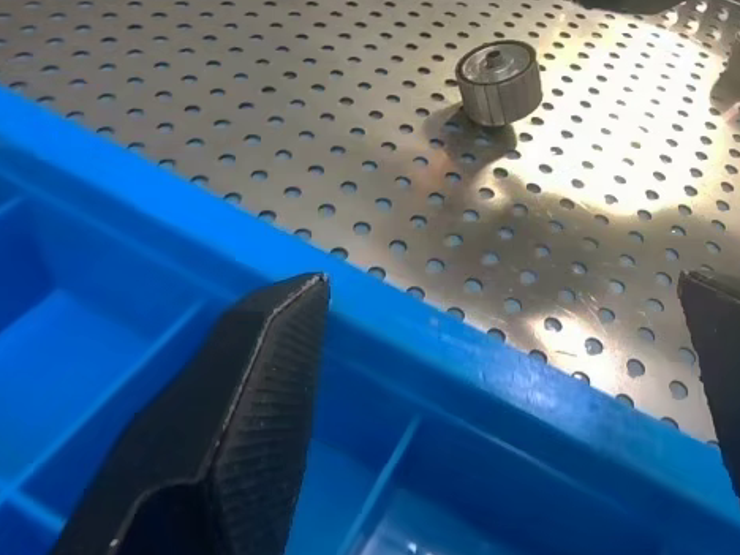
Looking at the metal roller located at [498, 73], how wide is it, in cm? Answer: 3.4 centimetres.
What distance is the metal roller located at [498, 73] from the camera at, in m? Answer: 0.269 metres.
